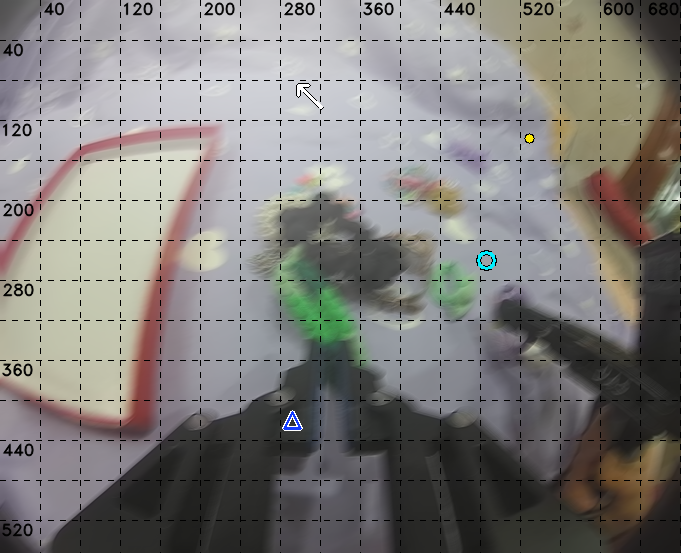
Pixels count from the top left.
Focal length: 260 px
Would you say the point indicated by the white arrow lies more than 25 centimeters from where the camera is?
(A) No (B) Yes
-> (B) Yes
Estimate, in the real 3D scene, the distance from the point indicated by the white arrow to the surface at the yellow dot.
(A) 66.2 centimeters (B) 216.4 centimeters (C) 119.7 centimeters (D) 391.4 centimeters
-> (A) 66.2 centimeters
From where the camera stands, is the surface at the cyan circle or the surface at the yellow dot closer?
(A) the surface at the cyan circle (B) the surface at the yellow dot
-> (A) the surface at the cyan circle
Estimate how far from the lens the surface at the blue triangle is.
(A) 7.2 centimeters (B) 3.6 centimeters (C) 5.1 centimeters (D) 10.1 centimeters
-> (A) 7.2 centimeters
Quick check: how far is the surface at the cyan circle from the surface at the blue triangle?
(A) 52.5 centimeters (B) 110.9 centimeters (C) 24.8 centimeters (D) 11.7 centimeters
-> (C) 24.8 centimeters
